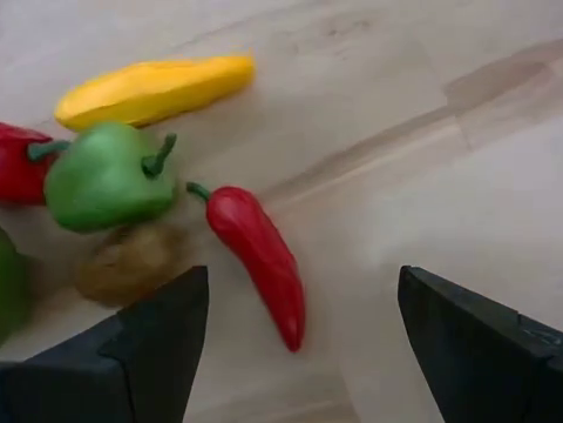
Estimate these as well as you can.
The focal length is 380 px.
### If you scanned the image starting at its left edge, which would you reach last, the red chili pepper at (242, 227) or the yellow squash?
The red chili pepper.

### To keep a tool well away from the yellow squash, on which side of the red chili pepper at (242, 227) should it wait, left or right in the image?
Right.

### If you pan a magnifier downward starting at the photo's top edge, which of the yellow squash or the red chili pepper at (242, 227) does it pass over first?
The yellow squash.

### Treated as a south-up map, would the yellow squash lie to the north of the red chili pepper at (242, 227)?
No.

